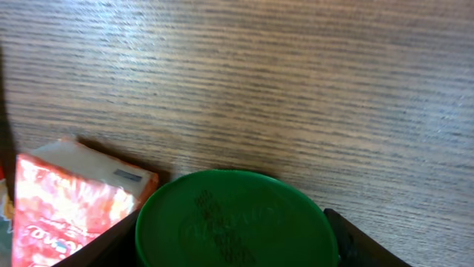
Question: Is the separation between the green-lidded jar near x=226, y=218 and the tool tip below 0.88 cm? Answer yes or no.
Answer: no

